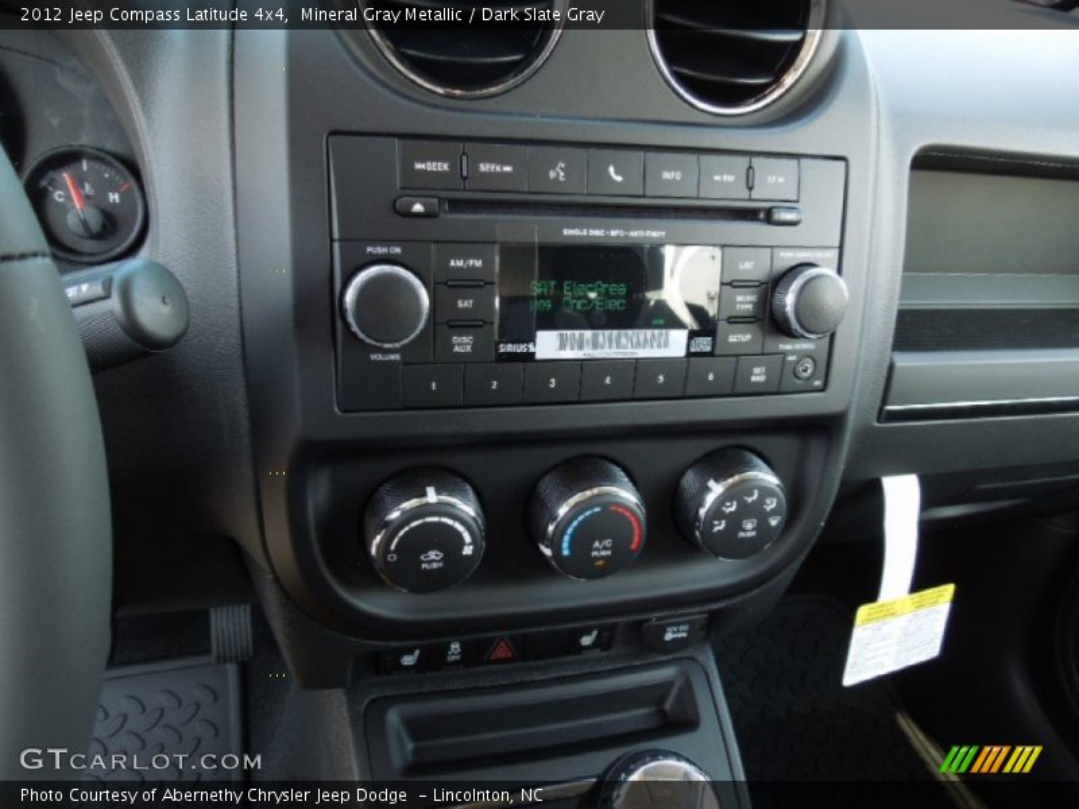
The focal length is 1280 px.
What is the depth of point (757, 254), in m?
0.68
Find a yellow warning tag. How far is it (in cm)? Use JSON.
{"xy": [897, 633], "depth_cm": 84.8}
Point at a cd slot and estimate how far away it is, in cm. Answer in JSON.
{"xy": [602, 209], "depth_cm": 64.8}
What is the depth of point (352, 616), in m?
0.70
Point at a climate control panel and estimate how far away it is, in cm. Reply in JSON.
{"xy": [569, 518], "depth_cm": 67.5}
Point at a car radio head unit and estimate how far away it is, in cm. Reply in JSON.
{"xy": [580, 273], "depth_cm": 65.3}
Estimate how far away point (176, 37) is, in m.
0.63
